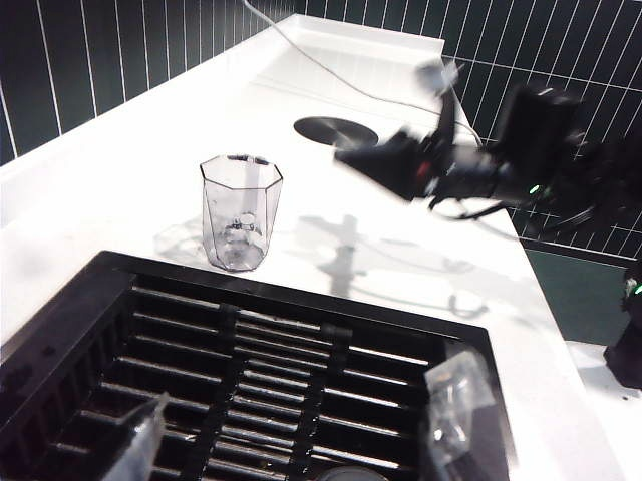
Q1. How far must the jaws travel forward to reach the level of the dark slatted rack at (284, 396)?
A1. It's 0.240 meters.

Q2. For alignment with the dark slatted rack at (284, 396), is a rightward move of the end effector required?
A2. No.

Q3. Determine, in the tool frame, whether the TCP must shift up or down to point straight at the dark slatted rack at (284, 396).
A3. The gripper should go down.

